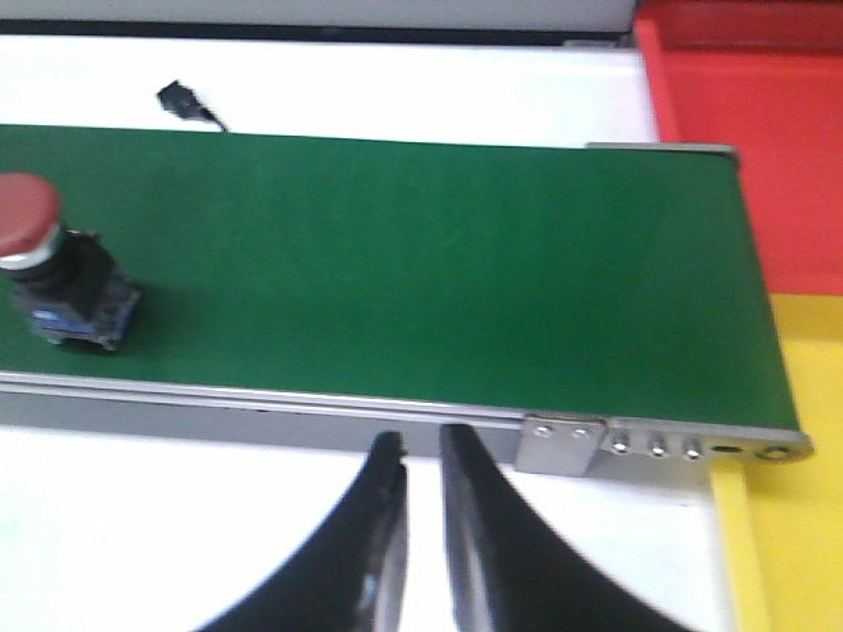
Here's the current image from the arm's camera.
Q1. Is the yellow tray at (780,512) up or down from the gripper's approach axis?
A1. down

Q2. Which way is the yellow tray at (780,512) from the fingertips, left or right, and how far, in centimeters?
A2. 16.6 centimeters to the right

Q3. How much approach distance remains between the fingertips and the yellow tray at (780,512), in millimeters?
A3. approximately 157 millimeters

